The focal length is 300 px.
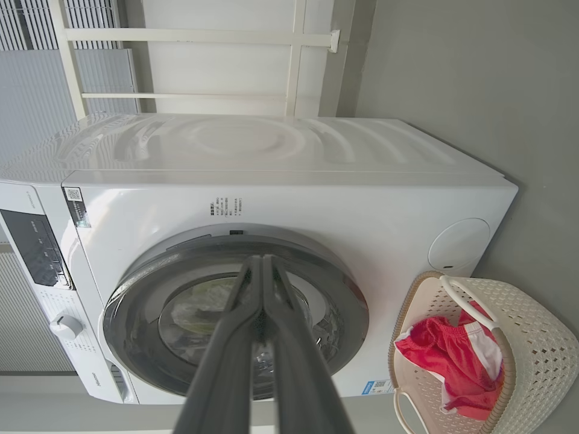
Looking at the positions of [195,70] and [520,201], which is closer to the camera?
[520,201]

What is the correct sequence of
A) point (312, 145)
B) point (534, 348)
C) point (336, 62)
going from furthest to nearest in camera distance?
point (336, 62) > point (312, 145) > point (534, 348)

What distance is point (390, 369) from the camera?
63.3 centimetres

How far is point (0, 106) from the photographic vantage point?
1.082m

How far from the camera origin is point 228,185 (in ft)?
1.376

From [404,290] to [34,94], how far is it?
1495mm

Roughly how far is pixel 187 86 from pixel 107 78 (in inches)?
12.51

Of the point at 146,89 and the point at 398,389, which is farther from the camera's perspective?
the point at 146,89

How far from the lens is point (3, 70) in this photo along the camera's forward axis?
1034 millimetres

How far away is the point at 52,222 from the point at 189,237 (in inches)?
8.79

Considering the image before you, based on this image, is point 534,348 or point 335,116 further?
point 335,116

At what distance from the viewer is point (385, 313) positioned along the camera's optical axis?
60.7 centimetres

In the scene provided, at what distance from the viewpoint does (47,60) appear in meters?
1.055

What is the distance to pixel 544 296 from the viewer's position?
46.8cm

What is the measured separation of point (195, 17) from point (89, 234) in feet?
3.426

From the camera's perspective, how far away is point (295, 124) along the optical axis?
2.463ft

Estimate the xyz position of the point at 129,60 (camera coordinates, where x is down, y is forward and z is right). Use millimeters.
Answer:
(-618, 1127, -625)

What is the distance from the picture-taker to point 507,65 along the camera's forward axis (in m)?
0.546

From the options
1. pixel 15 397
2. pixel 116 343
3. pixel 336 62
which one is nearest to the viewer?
pixel 116 343

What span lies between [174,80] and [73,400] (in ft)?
6.649

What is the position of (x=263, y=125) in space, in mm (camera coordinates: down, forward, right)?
(-219, 718, -63)

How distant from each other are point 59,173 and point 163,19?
983mm

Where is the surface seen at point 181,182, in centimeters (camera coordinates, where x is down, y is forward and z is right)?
(-5.1, 41.5, -15.6)
